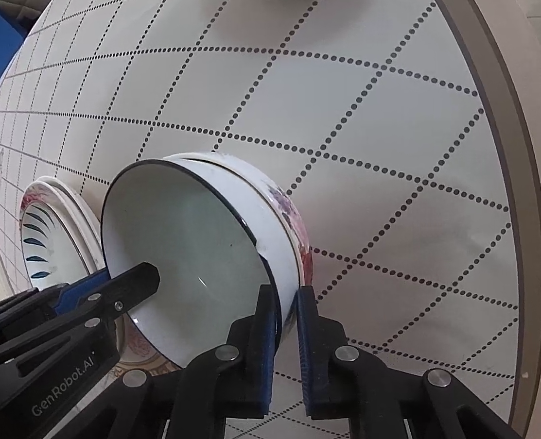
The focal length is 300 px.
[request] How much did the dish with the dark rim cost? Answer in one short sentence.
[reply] I can't tell its price from the photo.
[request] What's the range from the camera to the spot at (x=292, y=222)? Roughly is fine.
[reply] 128 mm
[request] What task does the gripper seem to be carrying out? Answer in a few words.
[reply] Picking up or placing dishware
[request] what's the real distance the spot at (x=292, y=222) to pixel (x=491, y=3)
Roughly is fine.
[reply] 176 mm
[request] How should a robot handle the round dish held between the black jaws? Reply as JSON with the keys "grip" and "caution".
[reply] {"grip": "hold the rim firmly but gently", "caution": "it may be breakable, so avoid squeezing hard or knocking it"}
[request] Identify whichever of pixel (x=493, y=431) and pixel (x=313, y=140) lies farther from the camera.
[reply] pixel (x=313, y=140)
